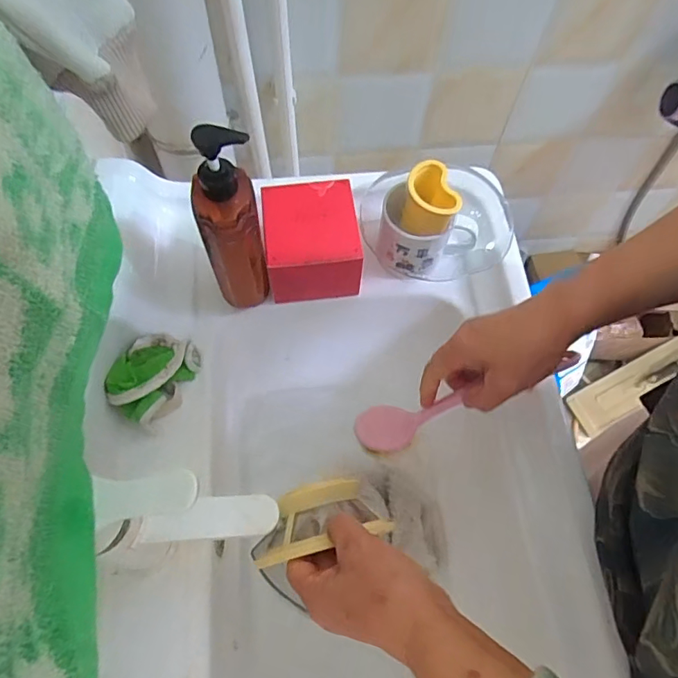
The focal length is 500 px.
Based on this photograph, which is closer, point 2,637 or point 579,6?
point 2,637

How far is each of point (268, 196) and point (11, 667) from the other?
1.431 feet

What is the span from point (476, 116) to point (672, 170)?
1.563ft

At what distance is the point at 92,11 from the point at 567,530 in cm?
56.1

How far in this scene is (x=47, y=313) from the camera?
0.822 ft

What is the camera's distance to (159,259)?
22.16 inches

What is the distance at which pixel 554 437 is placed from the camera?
51.6 centimetres

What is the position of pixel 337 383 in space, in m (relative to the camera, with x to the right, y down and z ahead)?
(-0.001, 0.055, 0.627)

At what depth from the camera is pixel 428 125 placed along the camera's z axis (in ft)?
2.818

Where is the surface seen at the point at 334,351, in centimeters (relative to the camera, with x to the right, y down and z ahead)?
(-0.6, 1.6, 61.7)

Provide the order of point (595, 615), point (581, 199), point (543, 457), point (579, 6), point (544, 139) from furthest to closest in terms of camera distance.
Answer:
point (581, 199), point (544, 139), point (579, 6), point (543, 457), point (595, 615)

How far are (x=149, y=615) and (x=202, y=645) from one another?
0.053m

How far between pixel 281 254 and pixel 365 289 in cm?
12.5

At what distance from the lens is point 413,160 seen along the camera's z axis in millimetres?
921

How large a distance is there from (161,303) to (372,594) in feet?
1.206

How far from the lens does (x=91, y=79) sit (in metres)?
0.286

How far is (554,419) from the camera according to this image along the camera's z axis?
20.41 inches

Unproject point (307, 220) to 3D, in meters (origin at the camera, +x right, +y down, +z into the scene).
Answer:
(-0.033, -0.122, 0.520)

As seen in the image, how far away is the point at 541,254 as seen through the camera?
48.61 inches

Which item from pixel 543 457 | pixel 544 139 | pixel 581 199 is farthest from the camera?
pixel 581 199

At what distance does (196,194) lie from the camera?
1.440 ft

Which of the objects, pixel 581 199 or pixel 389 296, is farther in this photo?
pixel 581 199

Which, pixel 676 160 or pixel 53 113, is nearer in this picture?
pixel 53 113
